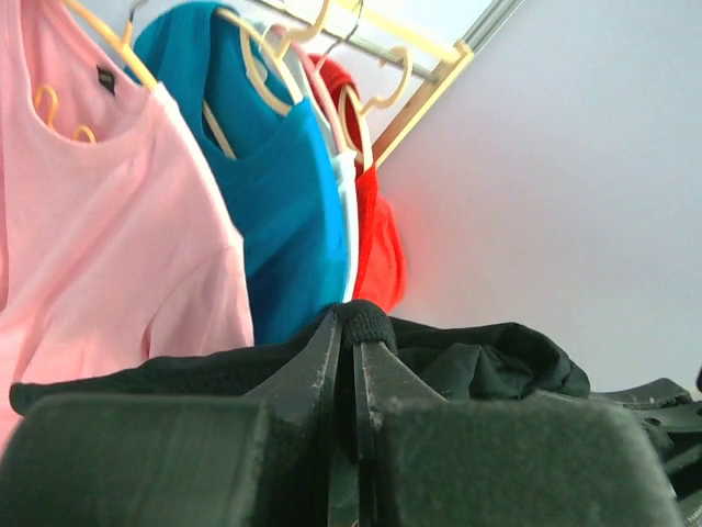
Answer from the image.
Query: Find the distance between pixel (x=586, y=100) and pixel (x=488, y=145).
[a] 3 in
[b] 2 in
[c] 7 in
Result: c
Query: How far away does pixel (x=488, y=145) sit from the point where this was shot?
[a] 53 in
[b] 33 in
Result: b
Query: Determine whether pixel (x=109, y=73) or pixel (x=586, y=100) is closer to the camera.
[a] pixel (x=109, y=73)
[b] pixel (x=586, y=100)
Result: a
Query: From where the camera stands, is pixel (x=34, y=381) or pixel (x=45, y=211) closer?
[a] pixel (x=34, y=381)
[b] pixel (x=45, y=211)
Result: b
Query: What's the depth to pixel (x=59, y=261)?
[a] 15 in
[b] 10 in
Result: a
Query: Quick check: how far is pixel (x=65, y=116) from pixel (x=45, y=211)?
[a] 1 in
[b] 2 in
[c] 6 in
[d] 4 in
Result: d
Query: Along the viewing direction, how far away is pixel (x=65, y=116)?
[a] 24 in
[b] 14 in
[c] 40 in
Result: b
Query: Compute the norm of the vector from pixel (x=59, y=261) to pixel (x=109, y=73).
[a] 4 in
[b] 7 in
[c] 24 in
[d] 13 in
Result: b
